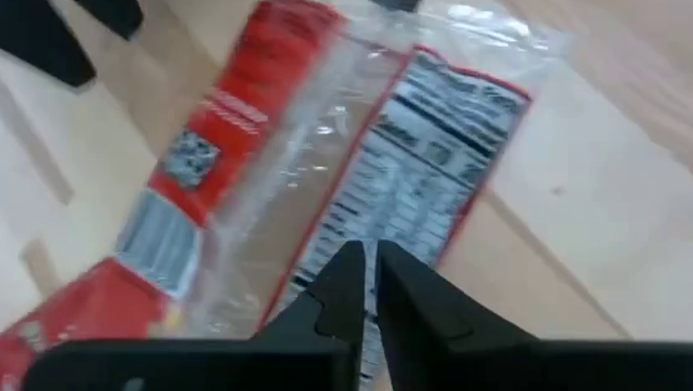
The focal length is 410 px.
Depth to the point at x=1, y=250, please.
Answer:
0.19 m
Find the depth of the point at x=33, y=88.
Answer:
0.19 m
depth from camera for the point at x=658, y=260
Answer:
0.12 m
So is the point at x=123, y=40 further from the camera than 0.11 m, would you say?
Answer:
yes
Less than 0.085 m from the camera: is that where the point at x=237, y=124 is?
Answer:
no
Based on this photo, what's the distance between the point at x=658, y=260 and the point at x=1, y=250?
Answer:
0.27 m
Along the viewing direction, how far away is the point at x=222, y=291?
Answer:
0.15 m
